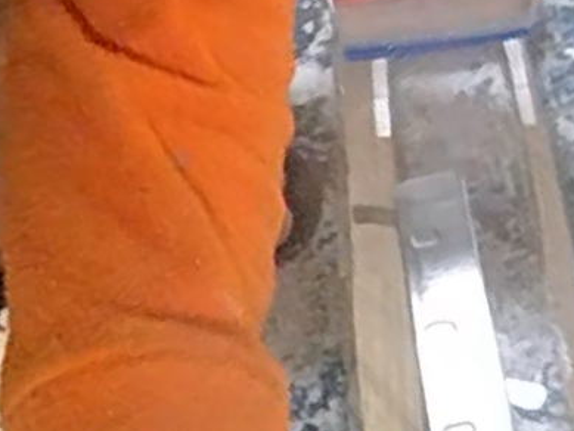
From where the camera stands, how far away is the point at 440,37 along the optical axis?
60.9 cm

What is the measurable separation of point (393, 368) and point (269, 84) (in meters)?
0.263

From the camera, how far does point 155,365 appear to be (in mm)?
218

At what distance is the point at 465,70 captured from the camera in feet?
2.011

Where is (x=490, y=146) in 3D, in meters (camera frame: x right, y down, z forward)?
(0.120, -0.040, 0.577)

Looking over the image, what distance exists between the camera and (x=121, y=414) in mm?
211

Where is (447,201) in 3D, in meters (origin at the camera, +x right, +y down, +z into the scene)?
(0.082, -0.007, 0.501)

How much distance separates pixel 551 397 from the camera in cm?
47.7

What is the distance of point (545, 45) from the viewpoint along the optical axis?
0.615m

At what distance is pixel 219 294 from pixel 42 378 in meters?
0.042

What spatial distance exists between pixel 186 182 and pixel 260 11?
68mm

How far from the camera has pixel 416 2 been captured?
23.52 inches

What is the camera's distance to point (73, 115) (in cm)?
27.0

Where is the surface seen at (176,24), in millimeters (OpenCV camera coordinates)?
(-28, -50, 271)

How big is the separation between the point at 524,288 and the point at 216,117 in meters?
0.290

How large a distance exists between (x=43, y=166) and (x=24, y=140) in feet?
0.047

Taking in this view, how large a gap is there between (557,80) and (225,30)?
36.5cm

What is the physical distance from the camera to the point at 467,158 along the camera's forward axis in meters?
0.576
